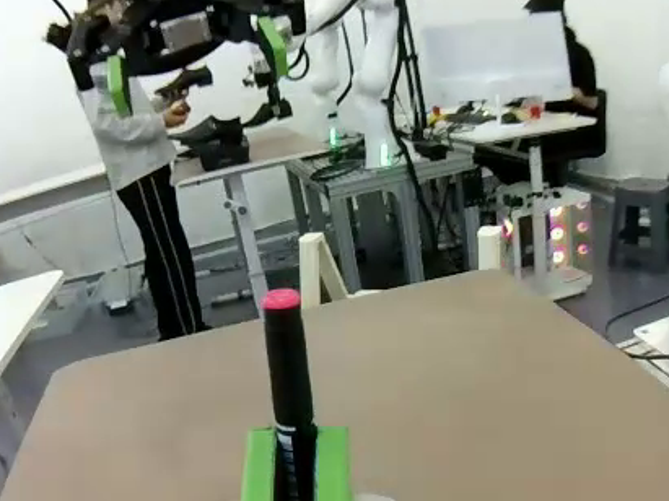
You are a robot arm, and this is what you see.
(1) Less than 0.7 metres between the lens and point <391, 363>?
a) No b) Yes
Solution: b
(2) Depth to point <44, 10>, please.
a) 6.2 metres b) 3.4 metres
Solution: b
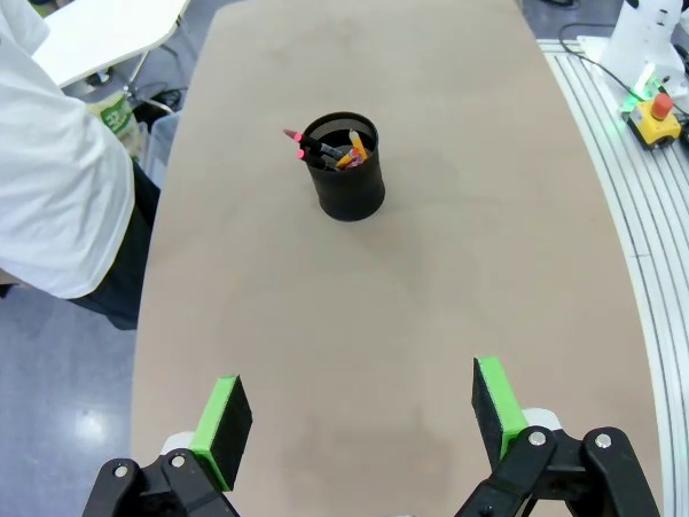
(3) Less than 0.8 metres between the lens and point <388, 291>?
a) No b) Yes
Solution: b
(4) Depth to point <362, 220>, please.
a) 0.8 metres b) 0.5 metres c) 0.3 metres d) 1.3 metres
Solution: b
